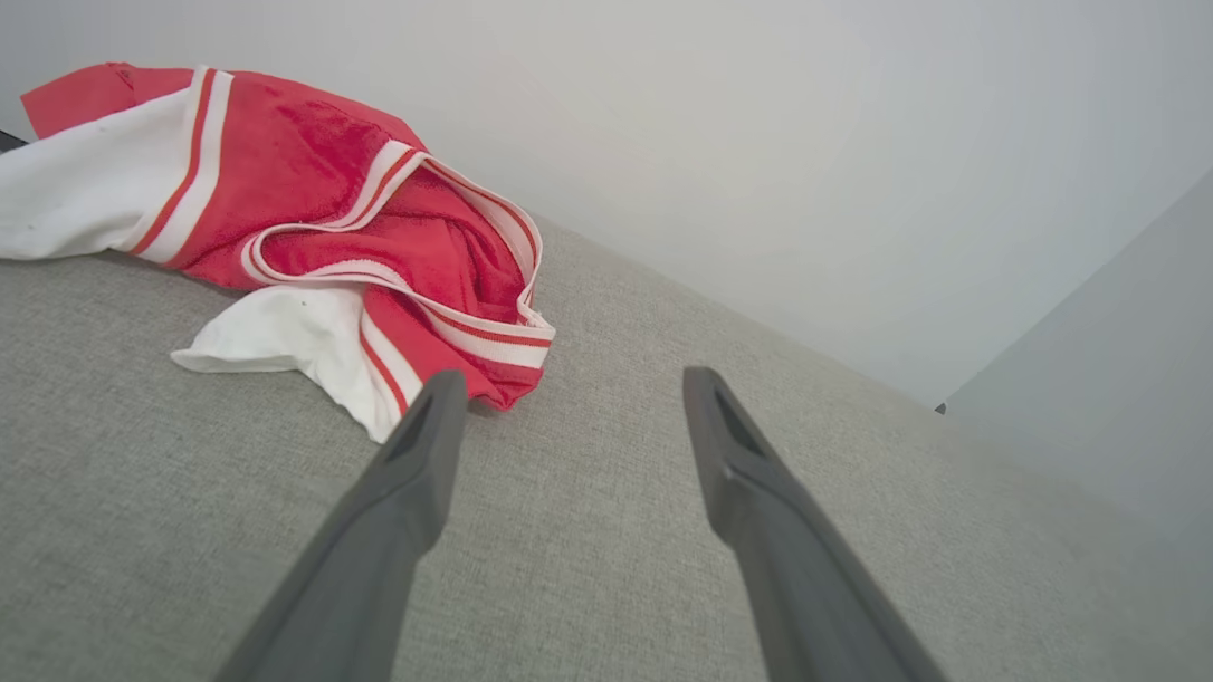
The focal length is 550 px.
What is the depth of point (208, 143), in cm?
22.6
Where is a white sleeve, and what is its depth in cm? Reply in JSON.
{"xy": [55, 199], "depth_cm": 21.1}
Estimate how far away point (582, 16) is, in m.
0.55
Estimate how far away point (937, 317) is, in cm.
70.6
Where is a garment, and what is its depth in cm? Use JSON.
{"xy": [229, 173], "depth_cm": 22.9}
